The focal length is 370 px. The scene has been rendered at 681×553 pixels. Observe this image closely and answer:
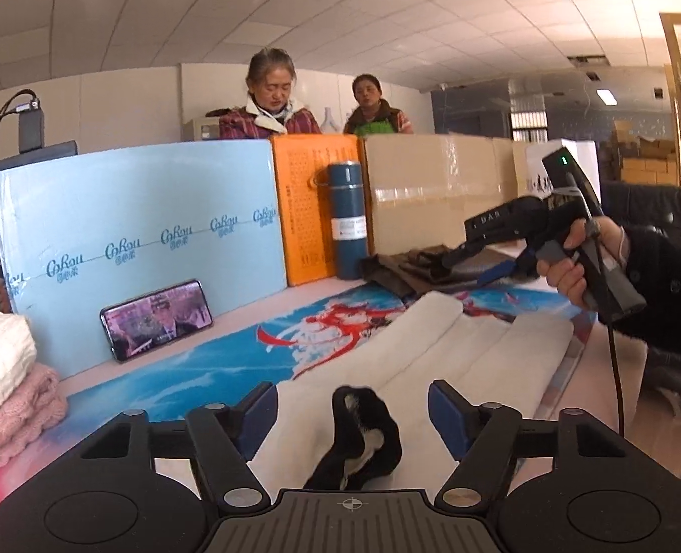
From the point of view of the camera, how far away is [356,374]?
333mm

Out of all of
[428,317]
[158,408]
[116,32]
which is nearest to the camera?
[158,408]

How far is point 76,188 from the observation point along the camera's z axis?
1.281 ft

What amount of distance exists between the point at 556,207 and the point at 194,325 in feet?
1.622

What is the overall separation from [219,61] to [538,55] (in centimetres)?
410.3

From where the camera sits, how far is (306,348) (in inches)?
16.99

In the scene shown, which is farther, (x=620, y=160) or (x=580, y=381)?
(x=620, y=160)

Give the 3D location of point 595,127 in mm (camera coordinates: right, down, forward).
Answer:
(3912, -2397, 4486)

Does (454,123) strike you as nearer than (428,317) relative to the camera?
No

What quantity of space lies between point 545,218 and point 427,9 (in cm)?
371.0

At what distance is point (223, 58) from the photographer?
3766 millimetres

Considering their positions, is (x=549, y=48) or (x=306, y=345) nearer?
(x=306, y=345)

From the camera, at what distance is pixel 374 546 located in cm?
4.6

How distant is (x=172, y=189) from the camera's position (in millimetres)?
508

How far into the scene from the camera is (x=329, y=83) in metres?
4.900

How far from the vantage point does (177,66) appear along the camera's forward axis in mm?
3631

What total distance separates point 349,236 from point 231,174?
9.81 inches

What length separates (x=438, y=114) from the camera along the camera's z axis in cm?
608.0

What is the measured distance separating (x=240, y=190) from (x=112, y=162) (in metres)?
0.232

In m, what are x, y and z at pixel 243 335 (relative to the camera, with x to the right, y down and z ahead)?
(-0.132, 0.079, 0.494)

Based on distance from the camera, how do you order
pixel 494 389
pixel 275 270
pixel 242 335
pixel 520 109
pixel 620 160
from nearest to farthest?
1. pixel 494 389
2. pixel 242 335
3. pixel 275 270
4. pixel 620 160
5. pixel 520 109

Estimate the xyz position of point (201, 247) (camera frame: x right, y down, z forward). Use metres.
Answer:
(-0.217, -0.047, 0.555)

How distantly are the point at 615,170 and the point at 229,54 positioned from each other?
204.95 inches
